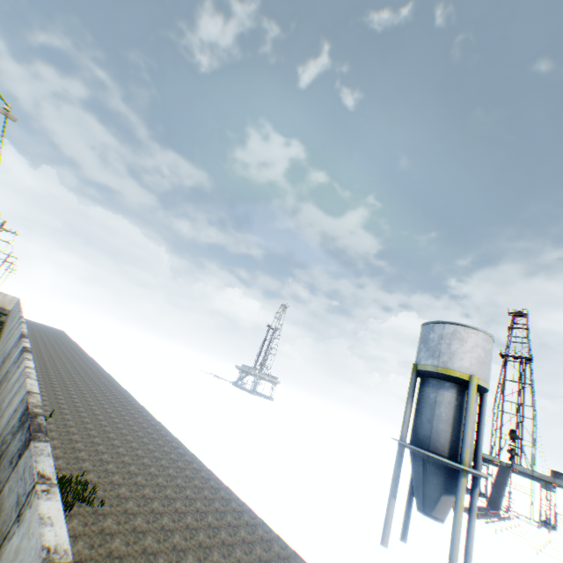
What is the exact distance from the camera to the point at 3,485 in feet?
12.4

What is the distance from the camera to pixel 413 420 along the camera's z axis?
17234 millimetres

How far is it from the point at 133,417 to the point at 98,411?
98.8 inches

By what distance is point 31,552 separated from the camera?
2.36 metres

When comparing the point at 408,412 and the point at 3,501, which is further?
the point at 408,412

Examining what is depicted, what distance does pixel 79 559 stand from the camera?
7.16 metres

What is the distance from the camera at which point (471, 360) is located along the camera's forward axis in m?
16.3

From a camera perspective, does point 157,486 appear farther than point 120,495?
Yes

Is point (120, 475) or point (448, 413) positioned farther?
point (448, 413)

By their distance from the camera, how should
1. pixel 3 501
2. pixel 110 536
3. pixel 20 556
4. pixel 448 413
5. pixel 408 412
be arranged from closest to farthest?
1. pixel 20 556
2. pixel 3 501
3. pixel 110 536
4. pixel 448 413
5. pixel 408 412

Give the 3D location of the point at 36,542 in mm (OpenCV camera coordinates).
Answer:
(-2069, 2202, 2377)

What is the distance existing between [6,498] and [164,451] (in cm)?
1524

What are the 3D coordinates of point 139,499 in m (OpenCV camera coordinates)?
(-5.43, 8.33, 10.77)

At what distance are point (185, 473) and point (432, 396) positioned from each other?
1442 cm

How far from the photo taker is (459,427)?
15.6m

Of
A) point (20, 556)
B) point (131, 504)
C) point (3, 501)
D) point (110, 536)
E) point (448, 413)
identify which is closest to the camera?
point (20, 556)

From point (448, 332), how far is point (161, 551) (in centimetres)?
1722

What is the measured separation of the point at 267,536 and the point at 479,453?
42.1 ft

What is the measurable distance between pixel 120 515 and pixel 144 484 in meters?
2.70

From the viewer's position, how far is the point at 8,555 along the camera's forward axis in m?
2.62

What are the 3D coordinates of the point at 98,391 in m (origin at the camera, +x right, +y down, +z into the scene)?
(-15.70, 9.45, 24.09)

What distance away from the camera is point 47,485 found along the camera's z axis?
120 inches

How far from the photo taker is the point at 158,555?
8305 mm
